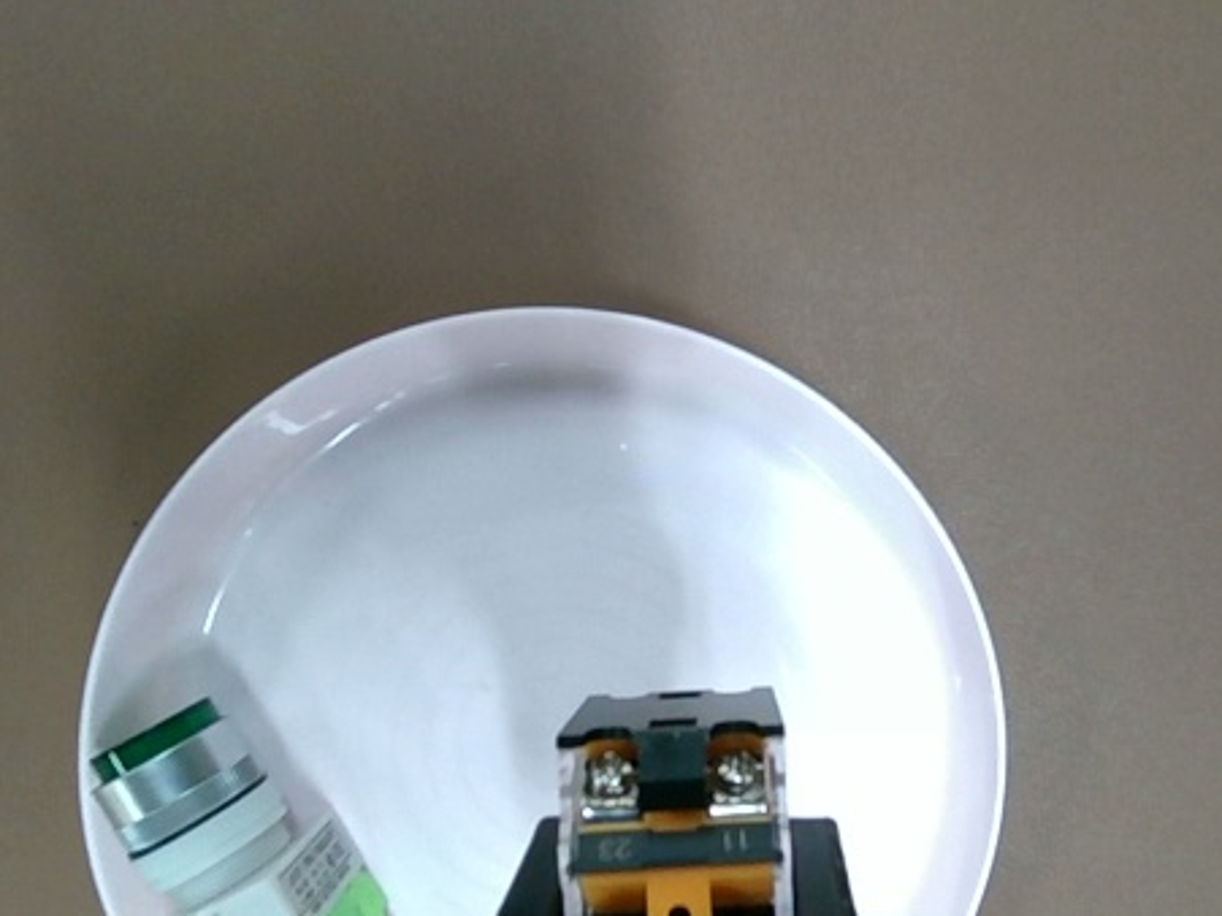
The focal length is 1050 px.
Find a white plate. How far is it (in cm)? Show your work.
Position in the image: (499, 516)
Endpoints: (101, 633), (982, 619)
Apparent size = sqrt((982 - 101)**2 + (633 - 619)**2) = 881 px
Physical size ~ 17.6 cm
Distance from the camera = focal length * physical size / apparent size = 1050 * 17.6 / 881 = 21.0 cm
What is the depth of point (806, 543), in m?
0.226
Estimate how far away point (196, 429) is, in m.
0.219
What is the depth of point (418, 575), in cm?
22.2
